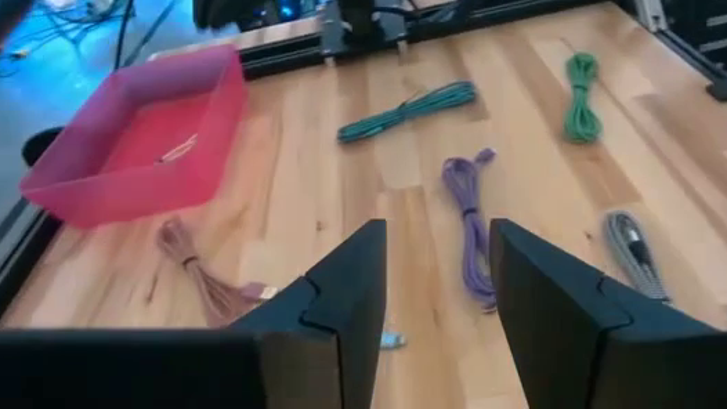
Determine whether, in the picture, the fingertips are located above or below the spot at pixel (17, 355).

Above.

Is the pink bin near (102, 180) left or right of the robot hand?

left

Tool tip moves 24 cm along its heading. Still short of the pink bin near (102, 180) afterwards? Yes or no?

Yes.

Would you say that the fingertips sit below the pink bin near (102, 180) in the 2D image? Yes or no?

Yes.

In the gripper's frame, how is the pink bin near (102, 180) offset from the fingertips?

Left by 30.2 cm, down by 10.7 cm, forward by 30.7 cm.

